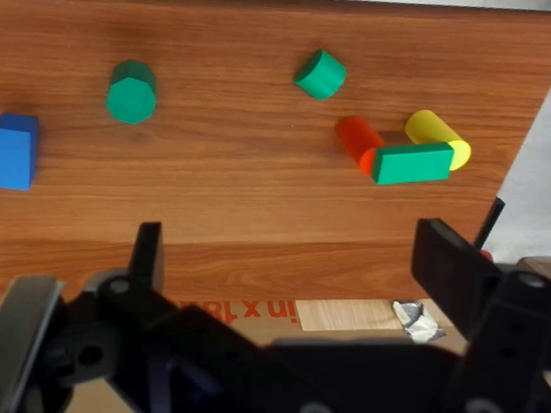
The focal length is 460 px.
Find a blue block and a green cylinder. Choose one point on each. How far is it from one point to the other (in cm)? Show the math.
Blue block: pixel (13, 159), depth ≈ 39.3 cm
Green cylinder: pixel (131, 102), depth ≈ 36.6 cm
Gap across the image ≈ 11.3 cm
Depth gap = 39.3 − 36.6 = 2.7 cm
Straight-line distance = √(gap across the image² + depth gap²) = √(11.3² + 2.7²) = 11.6 cm
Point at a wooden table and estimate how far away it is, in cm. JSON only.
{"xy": [212, 204], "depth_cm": 48.1}
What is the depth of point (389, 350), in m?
0.094
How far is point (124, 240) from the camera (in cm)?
49.4
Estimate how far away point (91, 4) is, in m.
0.360
